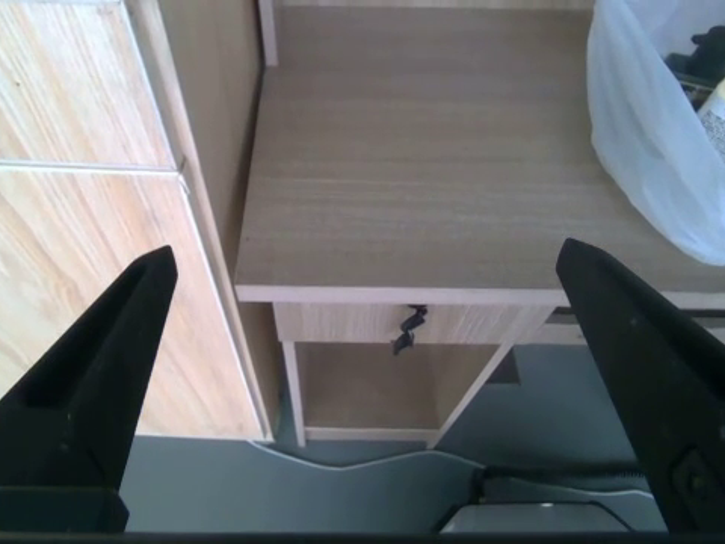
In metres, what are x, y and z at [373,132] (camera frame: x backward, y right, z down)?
(-0.563, 0.012, -0.156)

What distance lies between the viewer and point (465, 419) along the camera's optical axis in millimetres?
1120

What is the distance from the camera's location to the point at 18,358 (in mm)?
660

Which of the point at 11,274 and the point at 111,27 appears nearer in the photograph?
the point at 111,27

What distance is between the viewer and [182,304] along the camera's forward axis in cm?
51.9

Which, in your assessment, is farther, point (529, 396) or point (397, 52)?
point (529, 396)

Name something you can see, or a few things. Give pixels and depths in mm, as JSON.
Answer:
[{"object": "bag", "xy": [681, 136], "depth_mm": 447}]

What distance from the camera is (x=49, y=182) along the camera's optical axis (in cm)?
36.6

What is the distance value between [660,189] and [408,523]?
0.799 m

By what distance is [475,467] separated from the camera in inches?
41.79

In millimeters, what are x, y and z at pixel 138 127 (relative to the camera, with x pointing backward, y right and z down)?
(-323, -151, -97)

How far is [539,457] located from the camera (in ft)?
3.572

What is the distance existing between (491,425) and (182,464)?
2.208 feet

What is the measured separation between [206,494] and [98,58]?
918 mm

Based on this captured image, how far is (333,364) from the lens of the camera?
3.407ft

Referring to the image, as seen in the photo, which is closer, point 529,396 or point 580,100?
point 580,100

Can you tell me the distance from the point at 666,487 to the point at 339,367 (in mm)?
961

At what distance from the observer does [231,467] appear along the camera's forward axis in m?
1.007
